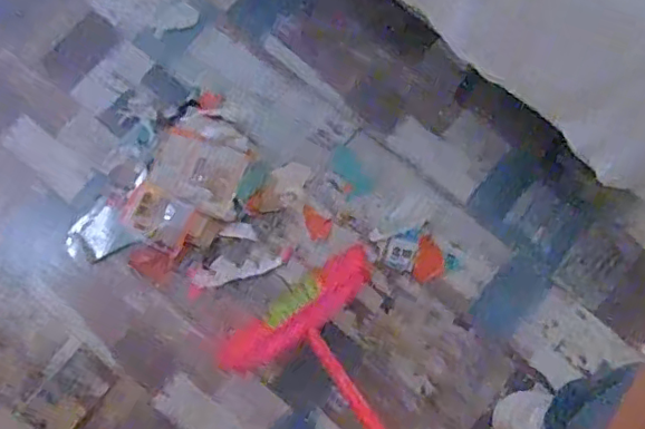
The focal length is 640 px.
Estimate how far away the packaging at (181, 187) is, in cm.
131.5
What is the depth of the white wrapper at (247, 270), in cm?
129.4
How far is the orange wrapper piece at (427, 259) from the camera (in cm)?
130.5
